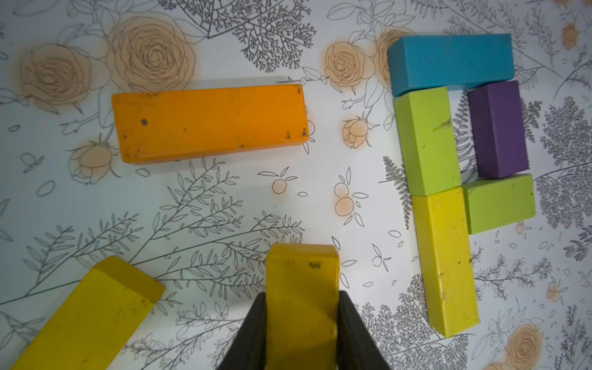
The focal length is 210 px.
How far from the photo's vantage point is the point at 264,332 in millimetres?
81

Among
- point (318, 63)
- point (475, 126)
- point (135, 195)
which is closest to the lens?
point (135, 195)

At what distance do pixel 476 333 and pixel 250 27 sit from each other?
0.253 m

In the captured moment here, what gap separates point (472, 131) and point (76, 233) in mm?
249

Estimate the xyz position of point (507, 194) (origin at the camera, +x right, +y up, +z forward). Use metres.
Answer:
(0.147, -0.006, 0.143)

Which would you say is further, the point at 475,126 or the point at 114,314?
the point at 475,126

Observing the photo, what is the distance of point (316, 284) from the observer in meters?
0.082

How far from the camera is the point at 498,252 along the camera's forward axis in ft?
0.533

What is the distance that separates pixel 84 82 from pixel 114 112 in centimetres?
2.8

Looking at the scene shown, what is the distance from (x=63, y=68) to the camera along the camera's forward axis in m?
0.098

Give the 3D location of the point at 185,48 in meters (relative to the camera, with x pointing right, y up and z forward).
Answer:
(-0.058, 0.067, 0.110)

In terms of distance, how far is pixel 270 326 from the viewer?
84mm

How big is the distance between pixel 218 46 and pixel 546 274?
0.298 metres

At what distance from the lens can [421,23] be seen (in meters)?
0.142

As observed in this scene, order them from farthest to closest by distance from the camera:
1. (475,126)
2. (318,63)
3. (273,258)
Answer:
(475,126), (318,63), (273,258)

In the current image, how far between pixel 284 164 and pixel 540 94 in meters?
0.222

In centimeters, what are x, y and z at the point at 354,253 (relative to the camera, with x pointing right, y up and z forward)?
(3.7, -4.1, 13.4)

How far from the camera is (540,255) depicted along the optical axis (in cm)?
17.3

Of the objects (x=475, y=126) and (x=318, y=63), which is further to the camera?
(x=475, y=126)

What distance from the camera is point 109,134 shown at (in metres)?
0.103

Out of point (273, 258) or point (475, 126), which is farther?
point (475, 126)

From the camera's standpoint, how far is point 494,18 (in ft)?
0.514

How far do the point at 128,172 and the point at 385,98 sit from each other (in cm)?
15.3
